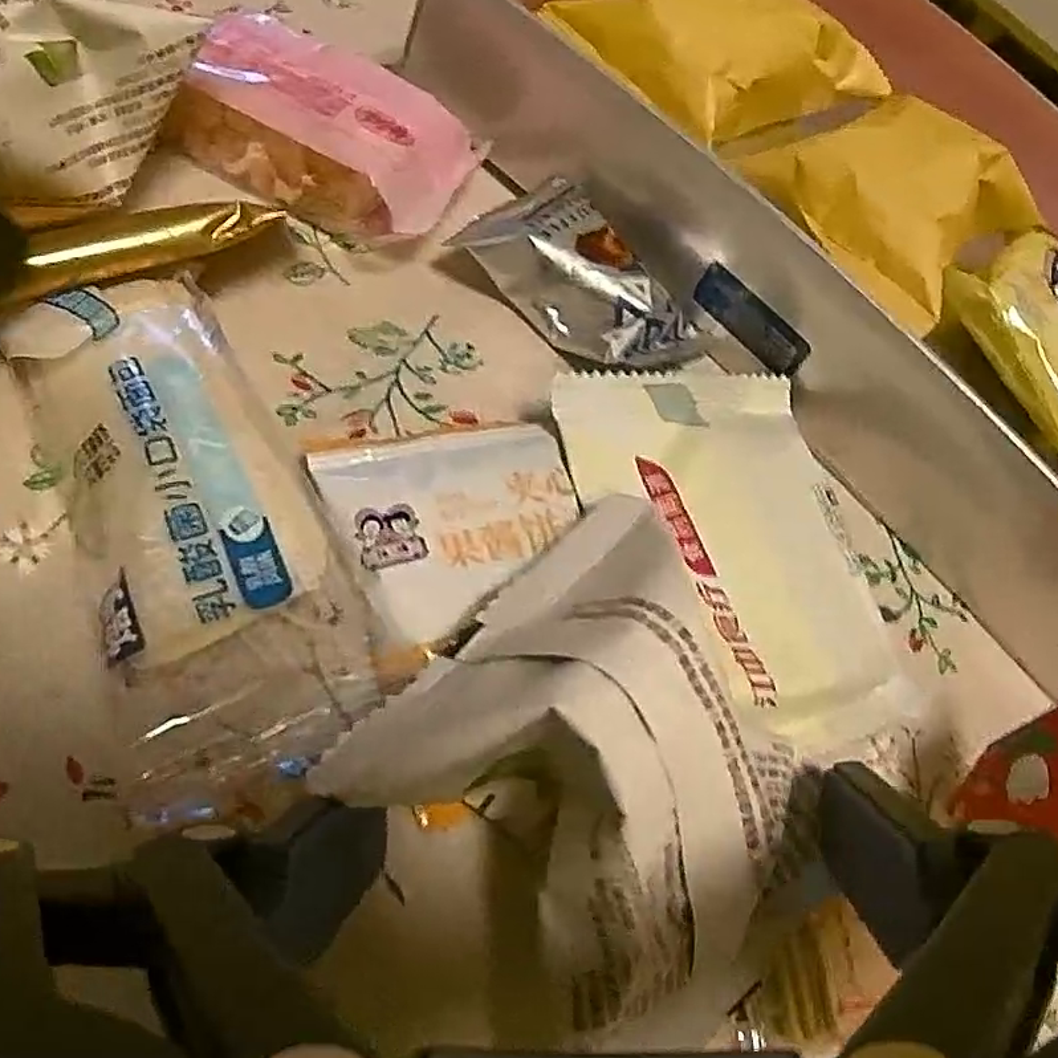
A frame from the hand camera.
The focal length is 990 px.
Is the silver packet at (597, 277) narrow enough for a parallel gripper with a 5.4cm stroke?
Yes.
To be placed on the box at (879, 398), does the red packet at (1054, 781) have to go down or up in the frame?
up
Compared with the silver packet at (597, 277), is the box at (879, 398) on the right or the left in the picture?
right
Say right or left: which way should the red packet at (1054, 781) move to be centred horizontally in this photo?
left
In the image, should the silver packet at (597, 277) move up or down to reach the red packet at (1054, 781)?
down
